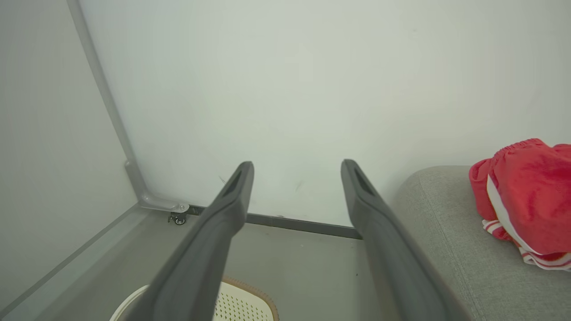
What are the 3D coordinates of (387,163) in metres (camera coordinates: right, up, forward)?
(0.262, -0.013, 0.569)

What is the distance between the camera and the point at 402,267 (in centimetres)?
6.1

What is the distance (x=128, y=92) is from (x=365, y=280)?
879mm

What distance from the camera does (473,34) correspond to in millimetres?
405

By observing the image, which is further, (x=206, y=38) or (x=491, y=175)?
(x=206, y=38)

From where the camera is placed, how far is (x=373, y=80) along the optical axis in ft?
1.606

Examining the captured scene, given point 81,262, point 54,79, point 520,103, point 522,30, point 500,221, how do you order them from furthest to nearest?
point 81,262 → point 54,79 → point 520,103 → point 522,30 → point 500,221

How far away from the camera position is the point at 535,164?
23.8 centimetres

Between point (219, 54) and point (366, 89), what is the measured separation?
0.365m

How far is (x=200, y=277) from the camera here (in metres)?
0.061

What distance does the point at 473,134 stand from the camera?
0.484 meters

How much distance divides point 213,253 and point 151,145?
808mm

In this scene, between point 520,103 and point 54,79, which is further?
point 54,79

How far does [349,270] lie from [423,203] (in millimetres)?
329

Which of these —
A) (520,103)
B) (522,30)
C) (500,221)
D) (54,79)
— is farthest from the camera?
(54,79)

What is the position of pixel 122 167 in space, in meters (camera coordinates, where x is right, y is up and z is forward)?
(-0.557, -0.032, 0.747)

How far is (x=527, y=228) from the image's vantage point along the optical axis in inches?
8.94

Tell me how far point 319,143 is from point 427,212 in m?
0.296

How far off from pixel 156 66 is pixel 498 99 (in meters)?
0.822

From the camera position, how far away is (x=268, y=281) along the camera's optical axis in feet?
1.981

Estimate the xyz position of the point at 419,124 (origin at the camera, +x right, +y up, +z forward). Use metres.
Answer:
(0.305, 0.079, 0.505)

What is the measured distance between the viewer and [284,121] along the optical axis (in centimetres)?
58.8

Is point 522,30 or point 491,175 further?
point 522,30
